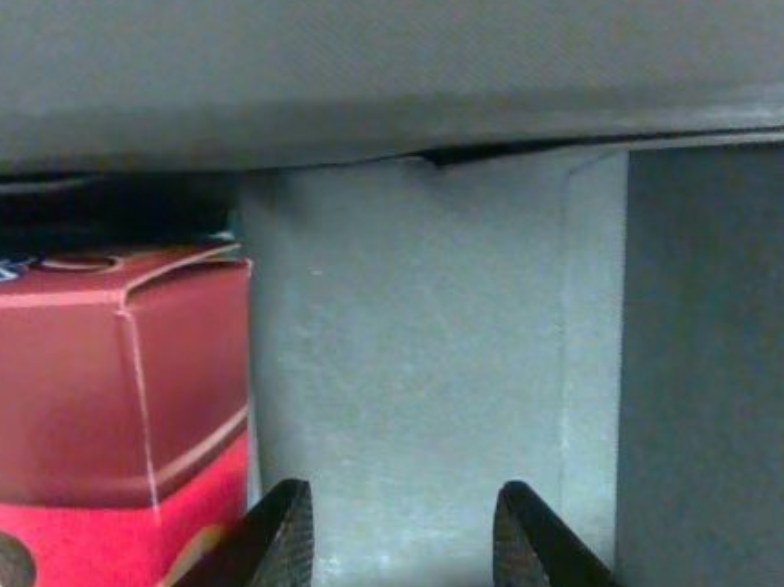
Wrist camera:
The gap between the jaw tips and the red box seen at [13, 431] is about 2.2 inches.
